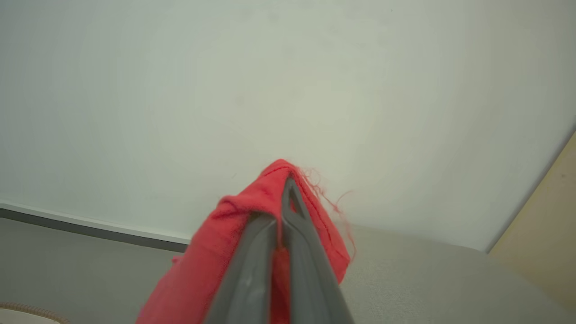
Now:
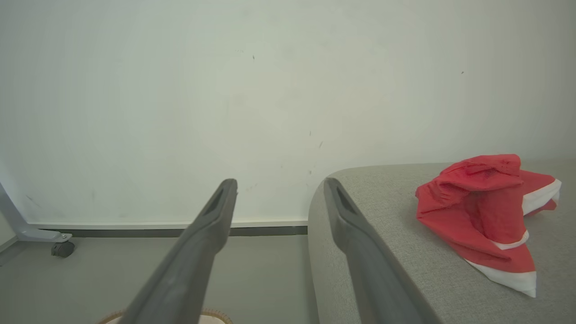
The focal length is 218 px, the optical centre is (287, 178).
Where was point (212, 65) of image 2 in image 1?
[158, 76]
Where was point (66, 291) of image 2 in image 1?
out of view
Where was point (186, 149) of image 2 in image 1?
[106, 142]
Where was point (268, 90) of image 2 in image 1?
[205, 116]
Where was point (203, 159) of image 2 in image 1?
[121, 157]
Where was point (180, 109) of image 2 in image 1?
[113, 103]
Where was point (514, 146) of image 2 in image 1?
[395, 224]
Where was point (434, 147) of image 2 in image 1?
[335, 208]
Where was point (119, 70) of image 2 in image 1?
[62, 46]
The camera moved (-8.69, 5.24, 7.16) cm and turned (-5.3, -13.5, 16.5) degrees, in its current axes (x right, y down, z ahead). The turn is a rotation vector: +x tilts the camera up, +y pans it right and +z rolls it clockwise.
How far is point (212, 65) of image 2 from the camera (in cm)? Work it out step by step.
Match in image 1: (158, 76)
Lens distortion: small
Corrected for the turn = (158, 76) rotated by (5.3, 13.5, -16.5) degrees = (192, 96)
Disparity in y = 96 - 65 = 31 px
Pixels from centre = 96 - 178 = -82 px
Depth = (focal length · move down - pixels from centre · move ahead) / disparity = (218 · 5.24 - (-82) · 7.16) / 31 = (1142.32 - (-587.12)) / 31 = 1729.44 / 31 = 55.8 cm
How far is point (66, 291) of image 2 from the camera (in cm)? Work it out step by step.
Match in image 1: out of view, so can't triangulate
Estimated depth ≈ 62.9 cm
